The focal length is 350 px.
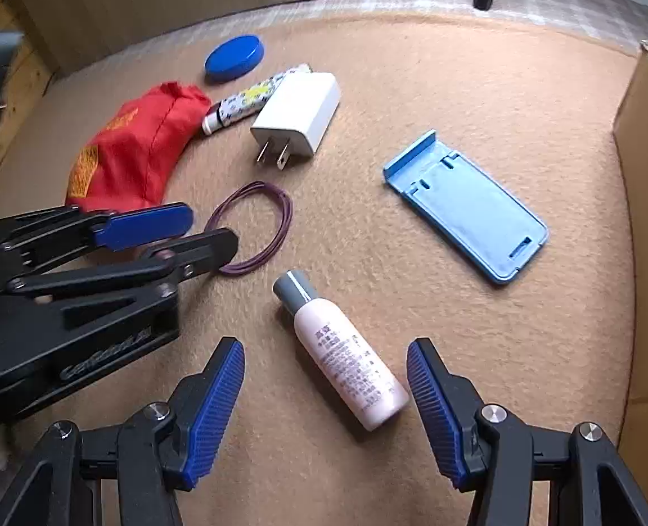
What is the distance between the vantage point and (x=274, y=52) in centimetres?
23.6

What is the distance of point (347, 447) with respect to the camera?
12.6 centimetres

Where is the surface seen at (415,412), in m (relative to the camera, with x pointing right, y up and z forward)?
(0.036, -0.059, 0.124)

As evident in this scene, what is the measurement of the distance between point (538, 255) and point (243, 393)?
0.145 meters

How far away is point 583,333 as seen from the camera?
0.113 metres

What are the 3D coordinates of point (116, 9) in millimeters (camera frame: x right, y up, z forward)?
(-277, 336, 307)

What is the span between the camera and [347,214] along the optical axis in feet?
0.540

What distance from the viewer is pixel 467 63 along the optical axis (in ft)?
0.590

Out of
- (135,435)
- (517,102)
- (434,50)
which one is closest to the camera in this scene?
(135,435)

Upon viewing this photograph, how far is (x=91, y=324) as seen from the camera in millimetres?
80

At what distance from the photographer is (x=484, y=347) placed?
0.412ft

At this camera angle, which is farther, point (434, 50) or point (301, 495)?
point (434, 50)

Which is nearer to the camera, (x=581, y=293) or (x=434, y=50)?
(x=581, y=293)

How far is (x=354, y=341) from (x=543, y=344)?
0.078 metres

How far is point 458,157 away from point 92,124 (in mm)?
364

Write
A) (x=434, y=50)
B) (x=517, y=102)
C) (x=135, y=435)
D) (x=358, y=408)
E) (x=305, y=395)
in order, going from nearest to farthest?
(x=135, y=435), (x=358, y=408), (x=305, y=395), (x=517, y=102), (x=434, y=50)

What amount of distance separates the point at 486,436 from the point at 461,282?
0.077 metres

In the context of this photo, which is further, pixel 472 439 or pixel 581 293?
pixel 581 293

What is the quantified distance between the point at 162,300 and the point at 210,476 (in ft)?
0.318

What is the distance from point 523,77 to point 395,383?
0.191 m

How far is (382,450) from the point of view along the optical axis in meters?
0.122

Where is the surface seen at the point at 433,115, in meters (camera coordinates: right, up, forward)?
(0.061, 0.081, 0.172)

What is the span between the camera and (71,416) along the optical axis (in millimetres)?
169
